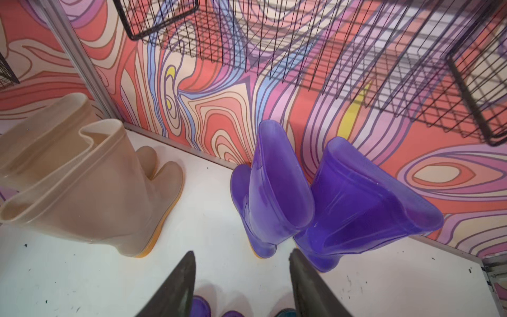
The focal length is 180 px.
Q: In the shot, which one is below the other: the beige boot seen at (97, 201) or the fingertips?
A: the fingertips
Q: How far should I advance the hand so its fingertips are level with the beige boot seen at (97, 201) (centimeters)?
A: about 13.9 cm
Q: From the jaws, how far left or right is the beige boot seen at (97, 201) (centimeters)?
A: 21.4 cm to the left
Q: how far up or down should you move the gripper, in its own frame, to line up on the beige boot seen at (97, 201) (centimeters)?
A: 7.9 cm down
